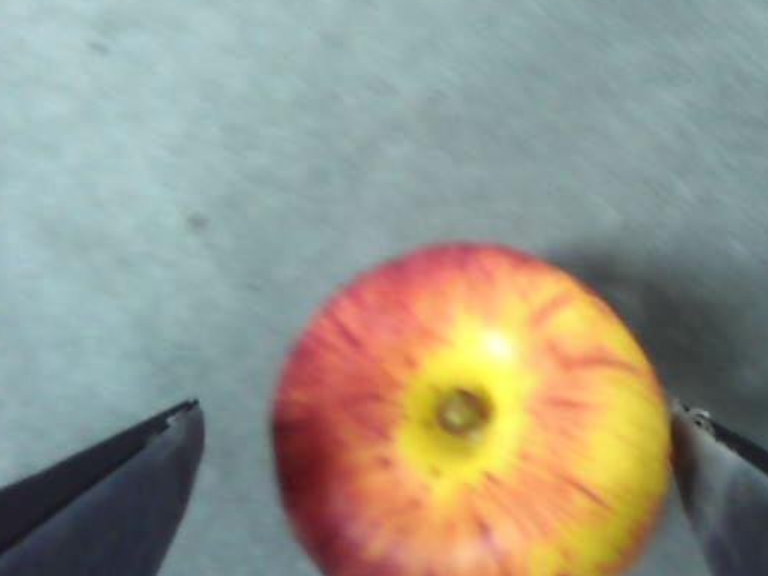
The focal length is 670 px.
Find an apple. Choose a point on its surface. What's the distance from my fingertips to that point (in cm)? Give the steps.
Where the fingertips would meet: pixel (450, 419), depth ≈ 13.4 cm
Apple: pixel (471, 417), depth ≈ 10.3 cm
Forward = object depth − fingertip depth = 10.3 − 13.4 = -3.1 cm
Right of the fingertips ≈ 0.3 cm
Down from the fingertips ≈ -0.6 cm
Distance = √(forward² + right² + down²) = √((-3.1)² + 0.3² + (-0.6)²) = 3.2 cm
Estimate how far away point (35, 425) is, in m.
0.191
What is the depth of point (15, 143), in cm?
21.2
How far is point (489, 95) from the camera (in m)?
0.180
